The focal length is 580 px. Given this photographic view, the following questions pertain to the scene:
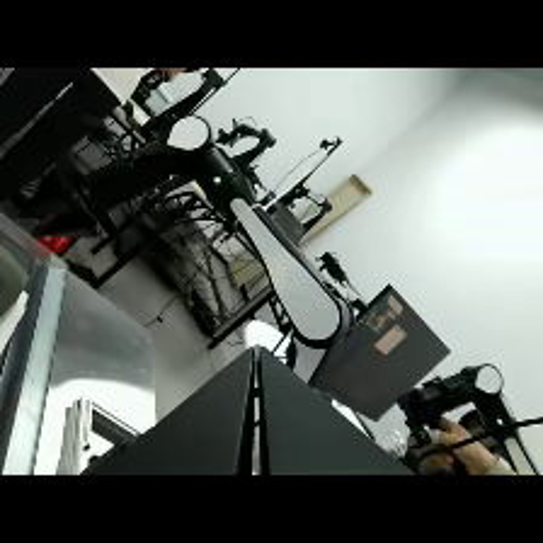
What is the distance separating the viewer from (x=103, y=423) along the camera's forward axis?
900 millimetres

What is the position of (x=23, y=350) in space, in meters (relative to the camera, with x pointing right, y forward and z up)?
(-0.346, 0.875, -0.105)

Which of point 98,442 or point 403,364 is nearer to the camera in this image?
point 98,442

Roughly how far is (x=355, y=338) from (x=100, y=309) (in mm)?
806

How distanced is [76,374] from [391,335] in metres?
1.12

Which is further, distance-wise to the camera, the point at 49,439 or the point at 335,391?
the point at 335,391

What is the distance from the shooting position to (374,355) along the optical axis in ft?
5.97

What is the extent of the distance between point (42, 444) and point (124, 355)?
1.235 feet

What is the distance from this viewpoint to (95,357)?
1.04 metres

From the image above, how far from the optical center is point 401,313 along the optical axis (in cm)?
176.6

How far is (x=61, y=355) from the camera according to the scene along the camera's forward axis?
953 mm

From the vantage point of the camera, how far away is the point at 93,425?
888 millimetres

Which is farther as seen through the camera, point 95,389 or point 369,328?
point 369,328

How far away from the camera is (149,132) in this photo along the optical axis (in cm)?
260.3

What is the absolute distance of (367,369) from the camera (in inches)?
72.68

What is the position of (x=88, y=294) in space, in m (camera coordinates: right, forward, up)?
(-0.334, 1.183, -0.028)

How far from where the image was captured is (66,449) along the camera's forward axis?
31.55 inches

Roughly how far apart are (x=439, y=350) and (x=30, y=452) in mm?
1592

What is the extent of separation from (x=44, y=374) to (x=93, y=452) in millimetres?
144

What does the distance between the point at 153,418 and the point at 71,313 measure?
0.24m

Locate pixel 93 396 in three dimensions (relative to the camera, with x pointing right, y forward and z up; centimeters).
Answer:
(-26.1, 95.0, -18.9)
